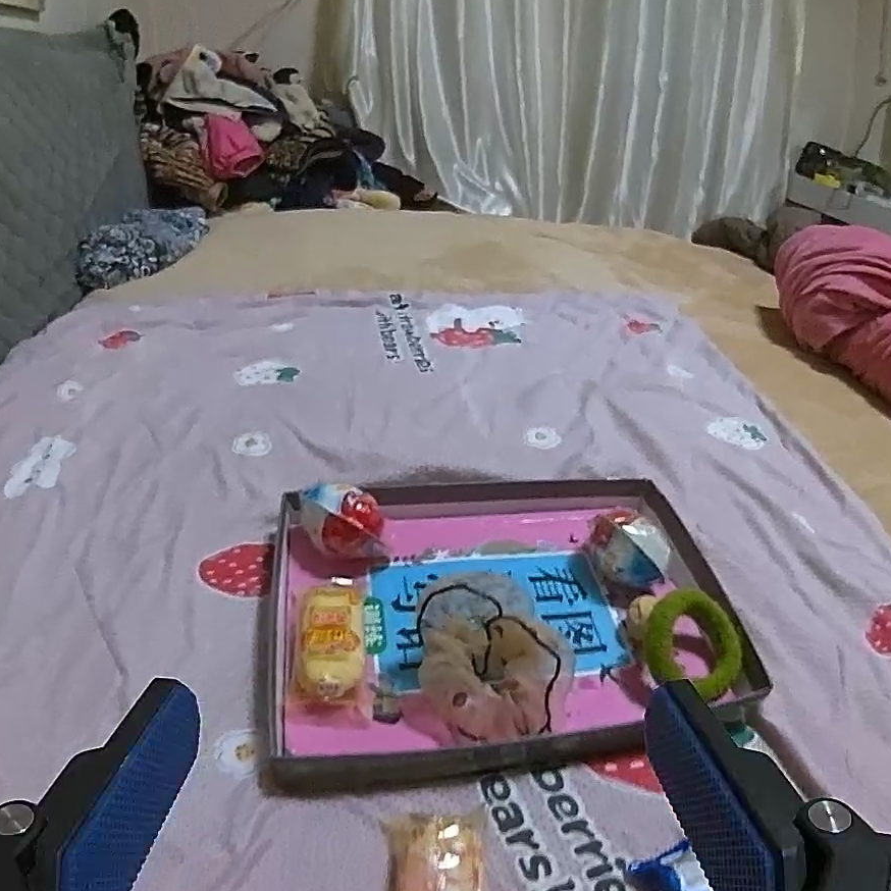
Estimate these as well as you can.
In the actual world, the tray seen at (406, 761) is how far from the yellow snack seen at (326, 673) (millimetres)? 70 mm
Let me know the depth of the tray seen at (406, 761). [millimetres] 315 mm
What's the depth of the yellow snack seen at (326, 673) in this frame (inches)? 13.7 in
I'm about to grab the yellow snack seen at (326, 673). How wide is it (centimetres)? 4.0 cm
